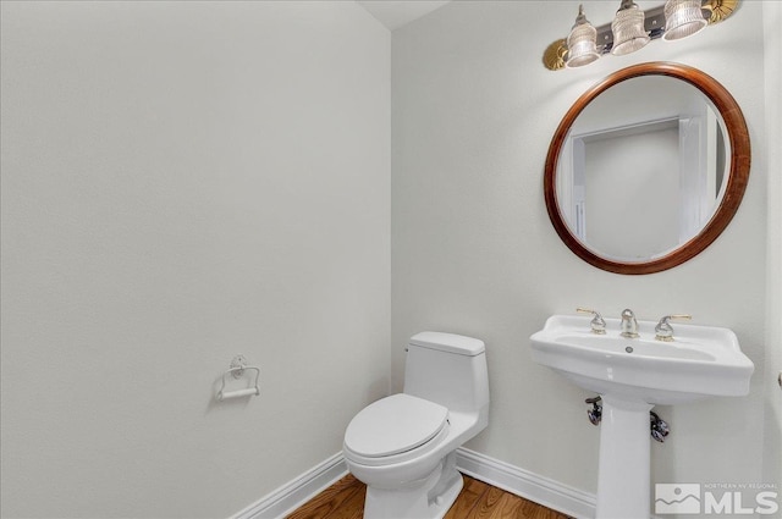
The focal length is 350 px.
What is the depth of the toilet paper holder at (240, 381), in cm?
135.2
